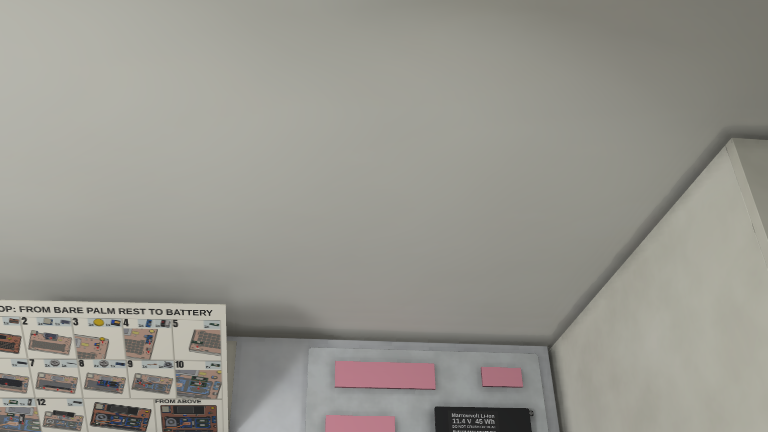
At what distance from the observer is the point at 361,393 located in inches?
54.69

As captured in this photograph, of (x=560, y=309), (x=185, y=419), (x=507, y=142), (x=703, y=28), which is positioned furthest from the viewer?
(x=560, y=309)

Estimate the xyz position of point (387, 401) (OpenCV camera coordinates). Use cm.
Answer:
(0.7, 36.6, 138.7)

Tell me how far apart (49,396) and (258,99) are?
73.7 centimetres

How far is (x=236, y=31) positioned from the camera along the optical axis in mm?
760

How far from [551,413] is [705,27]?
891mm

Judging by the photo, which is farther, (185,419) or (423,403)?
(423,403)

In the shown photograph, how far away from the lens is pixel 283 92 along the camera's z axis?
84.4 centimetres

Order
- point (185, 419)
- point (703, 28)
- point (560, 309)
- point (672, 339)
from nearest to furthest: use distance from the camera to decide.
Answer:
point (703, 28), point (672, 339), point (185, 419), point (560, 309)

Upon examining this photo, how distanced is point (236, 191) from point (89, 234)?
0.279 meters

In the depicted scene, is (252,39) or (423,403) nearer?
(252,39)

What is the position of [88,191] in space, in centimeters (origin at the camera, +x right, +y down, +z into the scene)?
(-42.6, -3.5, 101.6)

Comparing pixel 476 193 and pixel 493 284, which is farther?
pixel 493 284

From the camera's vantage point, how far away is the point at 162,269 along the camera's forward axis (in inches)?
48.11

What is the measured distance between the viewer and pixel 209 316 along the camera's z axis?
1.184 metres

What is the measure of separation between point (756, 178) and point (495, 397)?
72.7 centimetres

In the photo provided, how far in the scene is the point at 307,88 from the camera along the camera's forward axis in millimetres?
838

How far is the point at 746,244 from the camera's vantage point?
85.6 centimetres

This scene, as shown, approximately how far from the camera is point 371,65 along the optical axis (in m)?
0.807

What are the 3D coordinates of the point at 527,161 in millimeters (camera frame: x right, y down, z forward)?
(198, -75, 969)

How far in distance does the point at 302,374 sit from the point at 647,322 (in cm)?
66.8

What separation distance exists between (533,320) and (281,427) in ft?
1.781

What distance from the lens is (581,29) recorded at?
0.765 m
